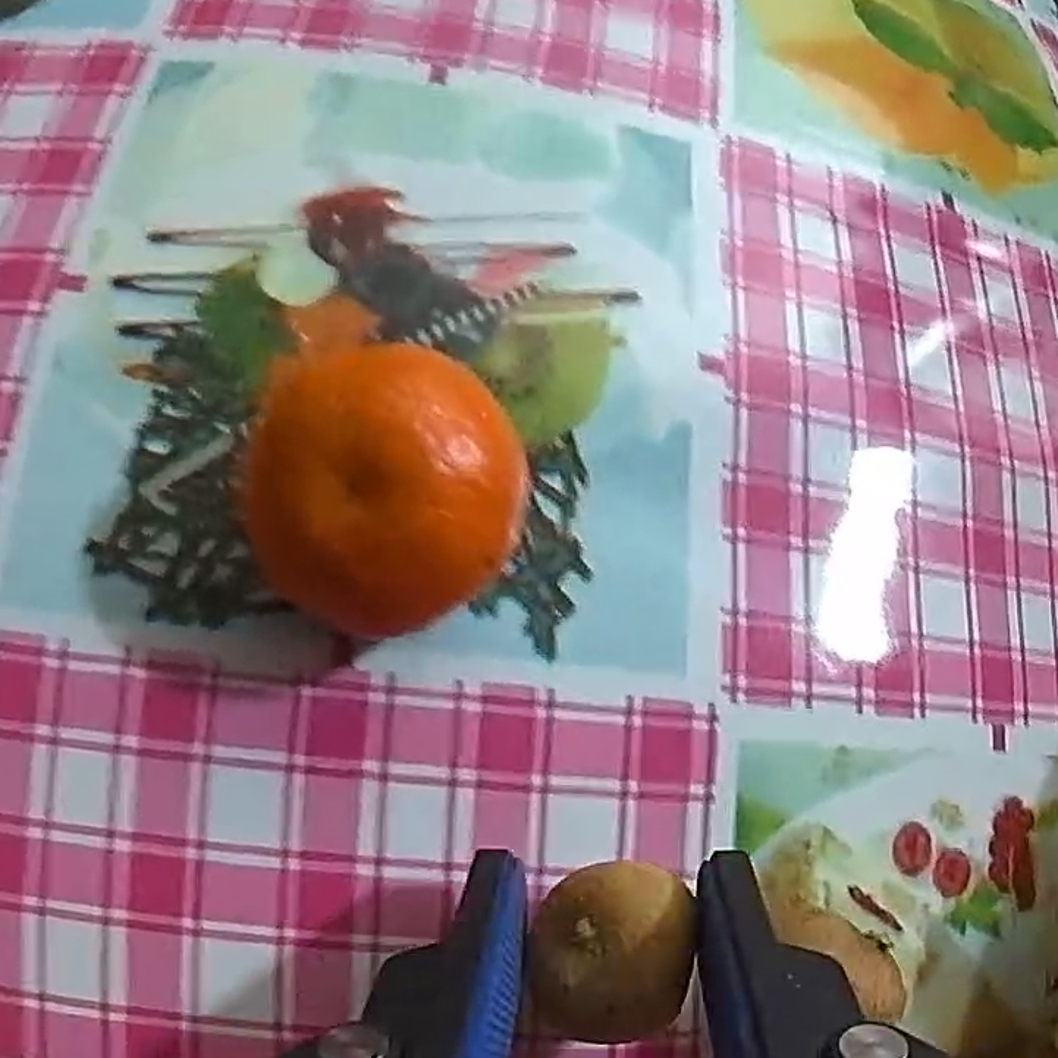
As the crow flies, the small brown fruit at (612, 947) to the orange at (383, 476) is 3 inches.
